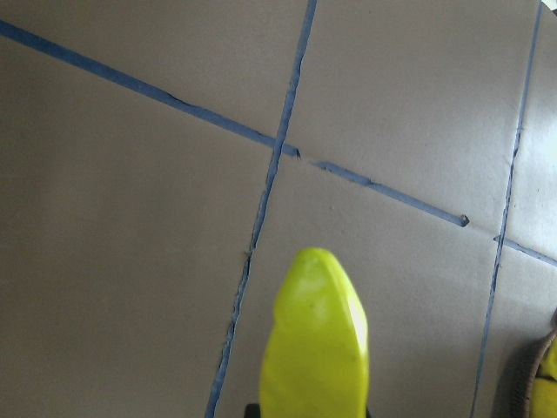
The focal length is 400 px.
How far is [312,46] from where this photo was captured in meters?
0.414

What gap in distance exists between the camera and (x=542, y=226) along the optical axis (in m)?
0.654

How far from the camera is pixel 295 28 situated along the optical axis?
0.403 metres

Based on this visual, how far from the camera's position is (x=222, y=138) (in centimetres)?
36.3

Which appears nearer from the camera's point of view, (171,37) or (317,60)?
(171,37)

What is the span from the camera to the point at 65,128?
0.299m

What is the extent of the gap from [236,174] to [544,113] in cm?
56.4

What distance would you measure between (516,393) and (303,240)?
1.437 ft

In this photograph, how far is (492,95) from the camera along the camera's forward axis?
57.8cm

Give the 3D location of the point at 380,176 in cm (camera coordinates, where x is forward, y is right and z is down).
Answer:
(46.5, 11.7, -4.0)

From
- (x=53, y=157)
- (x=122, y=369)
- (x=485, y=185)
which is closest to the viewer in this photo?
(x=53, y=157)

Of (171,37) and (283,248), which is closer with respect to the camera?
(171,37)

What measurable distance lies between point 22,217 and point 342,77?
12.86 inches

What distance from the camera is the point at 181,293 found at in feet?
1.132

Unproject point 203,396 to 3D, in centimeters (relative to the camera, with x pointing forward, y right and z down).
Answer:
(35.6, -6.7, 16.3)

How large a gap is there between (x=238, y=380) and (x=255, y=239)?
0.130m

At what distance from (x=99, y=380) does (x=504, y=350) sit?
558 mm

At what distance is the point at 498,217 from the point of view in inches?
23.15

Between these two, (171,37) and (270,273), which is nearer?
(171,37)

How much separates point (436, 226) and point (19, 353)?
45.6 centimetres

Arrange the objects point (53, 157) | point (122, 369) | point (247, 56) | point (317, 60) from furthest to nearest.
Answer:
point (317, 60) → point (247, 56) → point (122, 369) → point (53, 157)

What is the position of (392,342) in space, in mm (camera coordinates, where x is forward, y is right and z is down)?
(478, 135, 155)

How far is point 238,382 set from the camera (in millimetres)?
373
